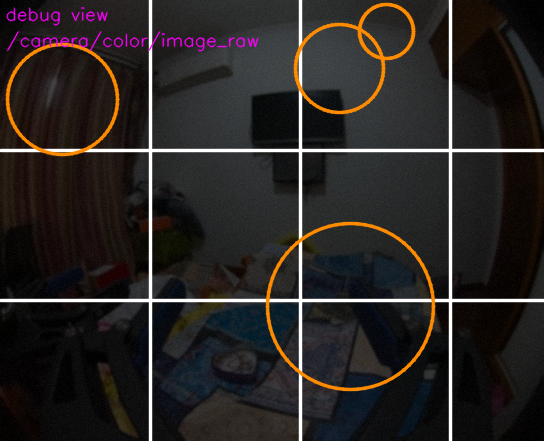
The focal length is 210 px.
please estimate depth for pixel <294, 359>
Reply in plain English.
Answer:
Maybe 396 millimeters.
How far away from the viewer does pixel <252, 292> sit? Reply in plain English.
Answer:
It's about 807 millimeters away.
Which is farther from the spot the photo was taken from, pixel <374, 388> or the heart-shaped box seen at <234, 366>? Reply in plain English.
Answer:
The heart-shaped box seen at <234, 366> sits farther back.
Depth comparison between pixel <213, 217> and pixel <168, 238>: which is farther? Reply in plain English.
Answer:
Pixel <213, 217> lies farther out.
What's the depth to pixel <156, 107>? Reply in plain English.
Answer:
The camera is 1899 millimeters from pixel <156, 107>.
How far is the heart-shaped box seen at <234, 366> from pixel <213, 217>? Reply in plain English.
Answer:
It's about 1642 millimeters.
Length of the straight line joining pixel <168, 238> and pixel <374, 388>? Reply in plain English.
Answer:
About 1733 millimeters apart.
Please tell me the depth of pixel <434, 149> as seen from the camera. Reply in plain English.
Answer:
1219 millimeters.
